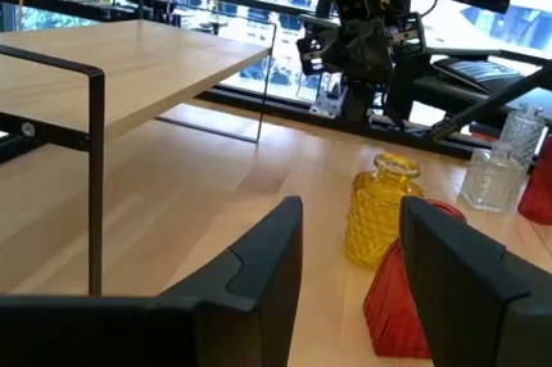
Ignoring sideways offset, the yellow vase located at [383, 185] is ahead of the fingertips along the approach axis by 238 mm.
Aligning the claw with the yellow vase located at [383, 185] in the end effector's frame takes 52 mm to the right and 109 mm down.
